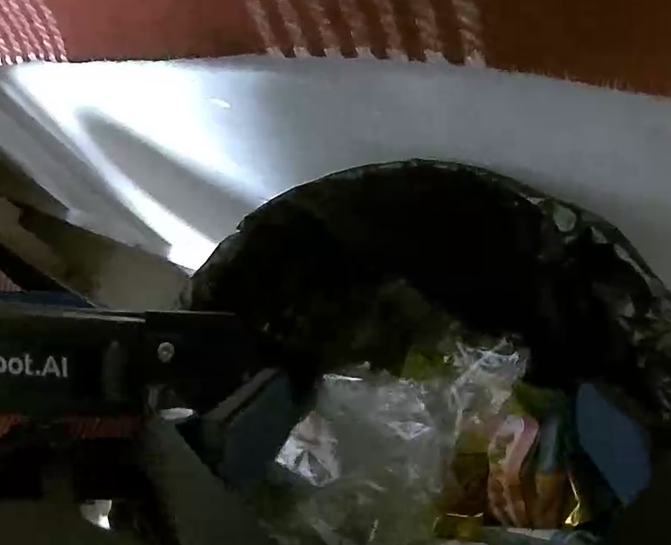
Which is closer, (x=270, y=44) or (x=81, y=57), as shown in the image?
(x=270, y=44)

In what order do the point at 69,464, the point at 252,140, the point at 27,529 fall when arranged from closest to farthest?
the point at 27,529
the point at 69,464
the point at 252,140

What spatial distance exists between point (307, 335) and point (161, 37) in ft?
0.655

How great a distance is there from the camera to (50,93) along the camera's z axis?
19.80 inches

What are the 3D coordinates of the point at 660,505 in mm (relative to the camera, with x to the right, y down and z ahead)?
(37, 28, 65)

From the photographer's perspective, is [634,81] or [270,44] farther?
[270,44]

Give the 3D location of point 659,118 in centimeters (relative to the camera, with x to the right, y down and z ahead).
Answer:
(11.8, -5.7, 20.9)

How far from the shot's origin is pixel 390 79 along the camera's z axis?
0.902 feet

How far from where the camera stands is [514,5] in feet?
0.464

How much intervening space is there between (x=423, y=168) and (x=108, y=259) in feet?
2.522

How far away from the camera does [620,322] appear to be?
24.9 centimetres

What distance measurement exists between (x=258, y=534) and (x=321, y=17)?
16.0cm

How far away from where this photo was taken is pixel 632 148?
0.760 feet

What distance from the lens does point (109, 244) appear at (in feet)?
3.127

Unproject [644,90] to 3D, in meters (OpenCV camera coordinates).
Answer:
(0.077, -0.046, 0.143)

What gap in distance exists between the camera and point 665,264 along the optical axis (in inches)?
11.37

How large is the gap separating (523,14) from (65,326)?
0.135 meters

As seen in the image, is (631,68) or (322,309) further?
(322,309)

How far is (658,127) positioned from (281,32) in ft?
0.468

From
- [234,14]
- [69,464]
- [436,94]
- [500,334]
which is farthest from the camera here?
[500,334]

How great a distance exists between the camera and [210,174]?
0.489 meters

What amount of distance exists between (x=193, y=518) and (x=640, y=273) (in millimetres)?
224

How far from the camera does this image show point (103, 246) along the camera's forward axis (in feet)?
3.156
